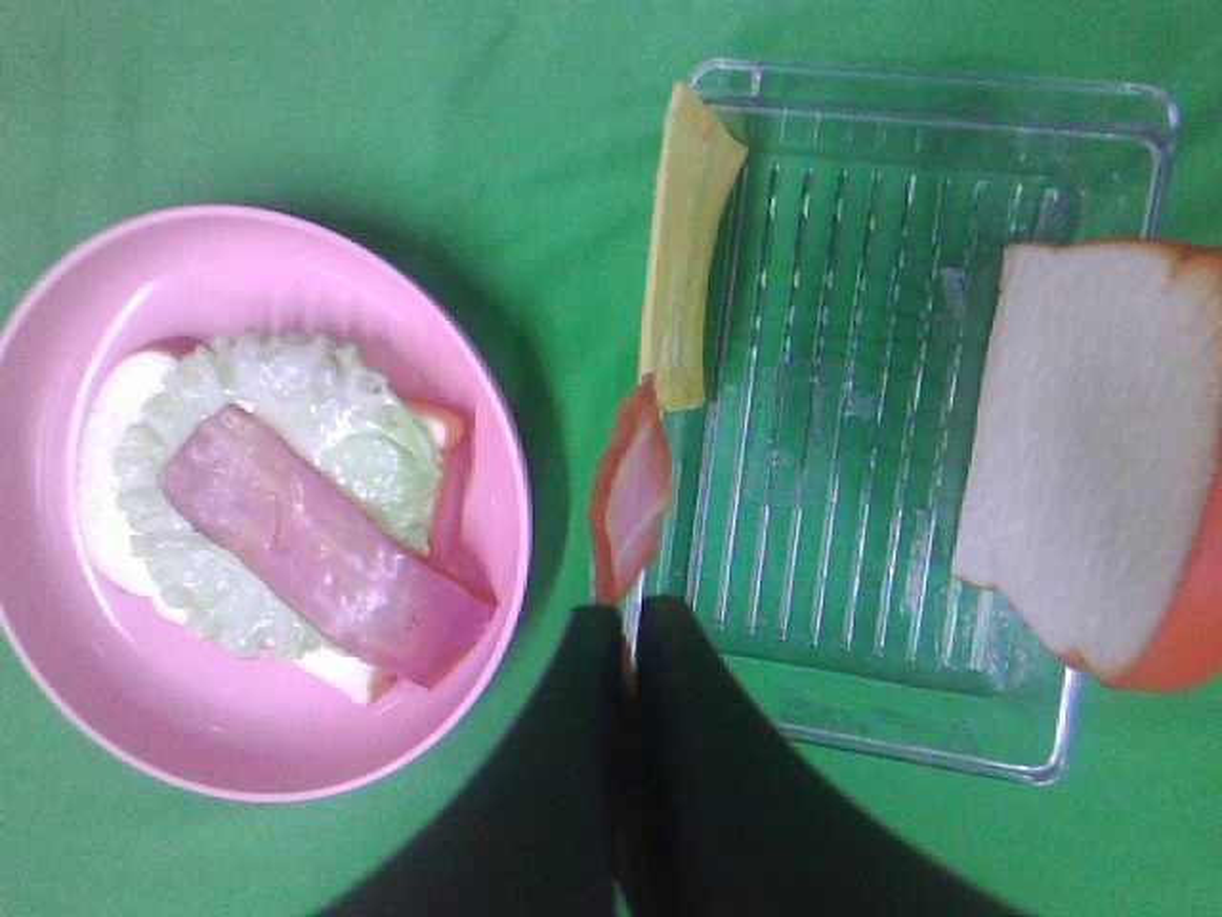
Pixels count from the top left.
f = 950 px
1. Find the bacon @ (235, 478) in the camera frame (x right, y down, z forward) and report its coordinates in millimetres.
[-130, 19, 334]
